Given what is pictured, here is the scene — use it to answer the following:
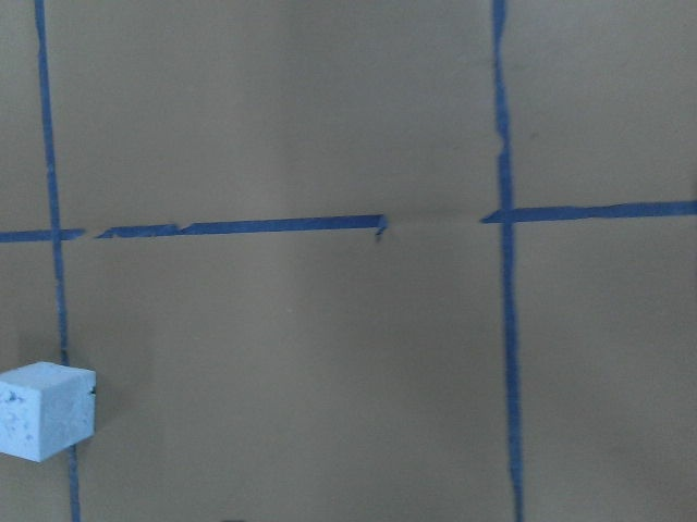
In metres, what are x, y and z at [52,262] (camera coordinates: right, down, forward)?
(-0.272, 0.003, 0.461)

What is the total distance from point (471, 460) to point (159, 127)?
370mm

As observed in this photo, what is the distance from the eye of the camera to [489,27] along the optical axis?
1.192 ft

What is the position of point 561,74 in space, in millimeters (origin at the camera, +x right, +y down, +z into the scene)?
(149, -130, 354)

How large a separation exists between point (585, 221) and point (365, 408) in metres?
0.216

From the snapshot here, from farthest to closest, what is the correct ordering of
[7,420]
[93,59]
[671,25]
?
[93,59] > [7,420] > [671,25]

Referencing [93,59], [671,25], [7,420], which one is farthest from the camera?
[93,59]

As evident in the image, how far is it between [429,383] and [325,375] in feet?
0.273

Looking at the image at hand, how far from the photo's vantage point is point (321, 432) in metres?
0.408

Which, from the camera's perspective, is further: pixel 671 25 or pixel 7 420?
pixel 7 420

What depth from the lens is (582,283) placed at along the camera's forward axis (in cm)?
35.7

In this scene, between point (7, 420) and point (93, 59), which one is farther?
point (93, 59)

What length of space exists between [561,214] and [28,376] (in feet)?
1.466

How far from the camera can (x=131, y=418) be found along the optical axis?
449 mm

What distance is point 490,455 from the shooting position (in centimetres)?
37.8

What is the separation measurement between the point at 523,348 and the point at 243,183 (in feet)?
0.832

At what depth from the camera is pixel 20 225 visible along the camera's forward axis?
0.467m

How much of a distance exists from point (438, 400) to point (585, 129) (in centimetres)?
22.4

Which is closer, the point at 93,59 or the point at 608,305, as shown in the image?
the point at 608,305

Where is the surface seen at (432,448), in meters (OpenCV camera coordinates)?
(0.064, 0.146, 0.388)

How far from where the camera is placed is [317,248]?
1.317ft

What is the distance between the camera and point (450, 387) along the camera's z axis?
0.382 metres

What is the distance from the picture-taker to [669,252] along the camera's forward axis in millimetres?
343
